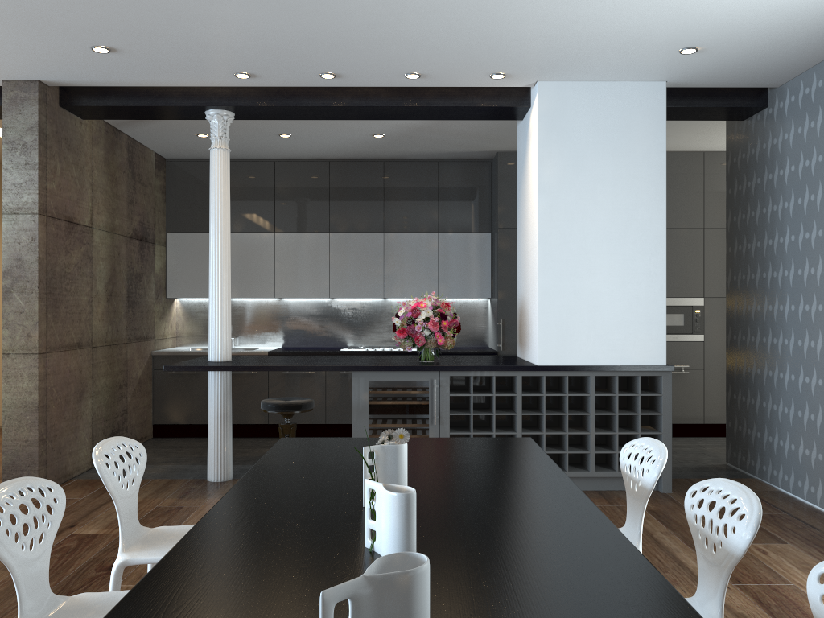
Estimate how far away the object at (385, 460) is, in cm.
227.1
